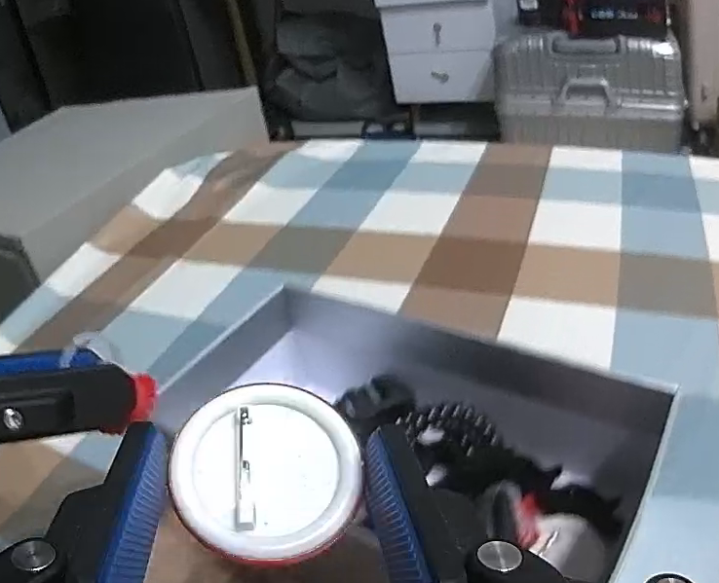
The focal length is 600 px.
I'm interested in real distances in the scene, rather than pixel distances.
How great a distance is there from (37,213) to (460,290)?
14.77 inches

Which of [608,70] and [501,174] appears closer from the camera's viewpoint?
[501,174]

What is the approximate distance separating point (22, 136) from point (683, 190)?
0.836 meters

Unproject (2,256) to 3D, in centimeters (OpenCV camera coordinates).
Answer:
(-32.0, -3.2, 47.4)

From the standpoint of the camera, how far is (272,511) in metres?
0.114

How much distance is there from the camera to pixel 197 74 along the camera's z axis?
1.934 metres

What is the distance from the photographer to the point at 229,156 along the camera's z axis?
59.7 centimetres

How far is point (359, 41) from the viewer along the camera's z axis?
1906mm

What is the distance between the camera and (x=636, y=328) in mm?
311

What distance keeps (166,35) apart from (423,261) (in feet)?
6.063

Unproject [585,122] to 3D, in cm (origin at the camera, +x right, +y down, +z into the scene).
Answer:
(54.7, -39.5, 132.4)

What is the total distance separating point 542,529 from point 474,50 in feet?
5.271

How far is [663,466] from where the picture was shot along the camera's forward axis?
0.770 ft

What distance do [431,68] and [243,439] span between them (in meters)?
1.720

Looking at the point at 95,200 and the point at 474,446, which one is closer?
the point at 474,446

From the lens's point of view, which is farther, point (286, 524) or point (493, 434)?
point (493, 434)

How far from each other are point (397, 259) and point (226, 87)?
73.54 inches

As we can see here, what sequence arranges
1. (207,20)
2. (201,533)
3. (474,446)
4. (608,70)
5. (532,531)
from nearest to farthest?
(201,533) < (532,531) < (474,446) < (608,70) < (207,20)

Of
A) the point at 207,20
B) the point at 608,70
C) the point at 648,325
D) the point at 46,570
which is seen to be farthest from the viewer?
the point at 207,20

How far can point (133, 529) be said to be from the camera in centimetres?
8.6

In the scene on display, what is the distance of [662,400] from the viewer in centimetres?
19.3

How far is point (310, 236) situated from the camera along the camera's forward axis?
0.453m

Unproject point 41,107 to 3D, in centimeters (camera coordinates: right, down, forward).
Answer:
(-143.7, -85.6, 238.7)
